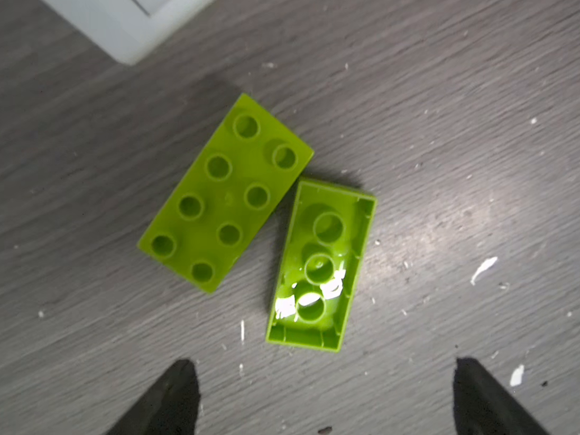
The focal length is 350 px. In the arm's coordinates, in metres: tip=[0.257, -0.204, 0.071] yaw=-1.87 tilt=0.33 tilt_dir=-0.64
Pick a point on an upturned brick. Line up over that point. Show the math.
Upturned brick: pixel (320, 264)
Where the gripper would land: (303, 294)
Offset right in the image: about 0.007 m
Offset up in the image: about 0.010 m
Image right, in the arm's axes = (cos(yaw), sin(yaw)) = (cos(-1.87), sin(-1.87)) = (-0.295, -0.956)
Image up, in the arm's axes = (-sin(yaw), cos(yaw)) = (0.956, -0.295)
Move = offset right * image right + offset up * image up = 0.007 * (-0.295, -0.956) + 0.010 * (0.956, -0.295) = (0.007, -0.010) m
New position = tip + move = (0.257, -0.204) + (0.007, -0.010) = (0.264, -0.214) m
Length of the move = sqrt(0.007^2 + (-0.010)^2) = 0.012 m
Lined up already (within 0.02 m)? 0.012 < 0.02, so yes
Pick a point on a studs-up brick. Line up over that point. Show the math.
Studs-up brick: pixel (225, 193)
Where the gripper would land: (303, 294)
Offset right in the image: about -0.028 m
Offset up in the image: about 0.041 m
Image right, in the arm's axes = (cos(yaw), sin(yaw)) = (cos(-1.87), sin(-1.87)) = (-0.295, -0.956)
Image up, in the arm's axes = (-sin(yaw), cos(yaw)) = (0.956, -0.295)
Move = offset right * image right + offset up * image up = -0.028 * (-0.295, -0.956) + 0.041 * (0.956, -0.295) = (0.047, 0.015) m
New position = tip + move = (0.257, -0.204) + (0.047, 0.015) = (0.304, -0.189) m
Length of the move = sqrt(0.047^2 + 0.015^2) = 0.049 m
Lined up already (within 0.02 m)? 0.049 >= 0.02, so no
